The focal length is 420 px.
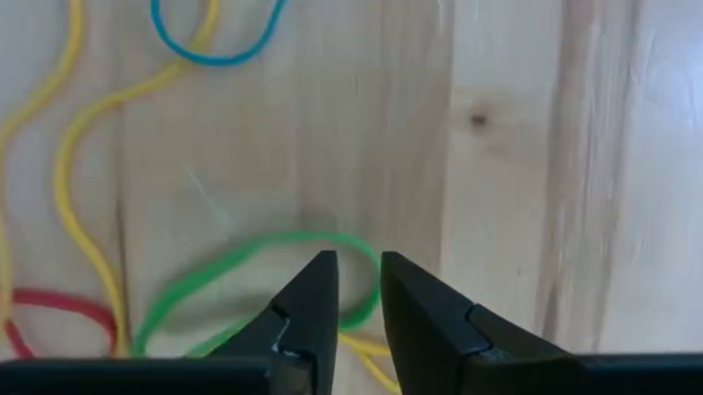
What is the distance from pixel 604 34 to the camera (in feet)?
0.409

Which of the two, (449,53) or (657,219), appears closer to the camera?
(449,53)

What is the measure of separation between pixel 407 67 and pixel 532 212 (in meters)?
0.059

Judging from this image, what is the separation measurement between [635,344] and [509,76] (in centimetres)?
10.3

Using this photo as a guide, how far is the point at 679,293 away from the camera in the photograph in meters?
0.146

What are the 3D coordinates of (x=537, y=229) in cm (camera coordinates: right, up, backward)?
(5.8, -1.0, -13.4)

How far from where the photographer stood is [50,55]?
0.103 meters

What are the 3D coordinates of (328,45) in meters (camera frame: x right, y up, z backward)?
(-0.006, 0.041, -0.114)

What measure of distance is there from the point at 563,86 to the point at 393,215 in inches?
2.45

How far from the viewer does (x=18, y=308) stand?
0.114 meters

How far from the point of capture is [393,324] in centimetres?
9.5

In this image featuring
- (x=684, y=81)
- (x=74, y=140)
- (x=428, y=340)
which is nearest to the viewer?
(x=428, y=340)

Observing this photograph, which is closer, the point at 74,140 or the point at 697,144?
the point at 74,140

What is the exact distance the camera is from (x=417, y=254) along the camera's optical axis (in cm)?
13.0

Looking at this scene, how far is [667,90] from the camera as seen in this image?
5.16 inches

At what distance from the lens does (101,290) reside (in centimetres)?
11.7

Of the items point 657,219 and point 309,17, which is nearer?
point 309,17

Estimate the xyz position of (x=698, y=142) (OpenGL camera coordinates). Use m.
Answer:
(0.108, 0.017, -0.136)

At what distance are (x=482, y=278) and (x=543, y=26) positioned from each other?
3.00 inches

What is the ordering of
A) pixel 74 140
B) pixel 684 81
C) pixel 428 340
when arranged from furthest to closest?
pixel 684 81, pixel 74 140, pixel 428 340

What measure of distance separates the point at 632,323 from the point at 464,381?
0.381 ft

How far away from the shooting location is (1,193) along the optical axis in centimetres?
10.8
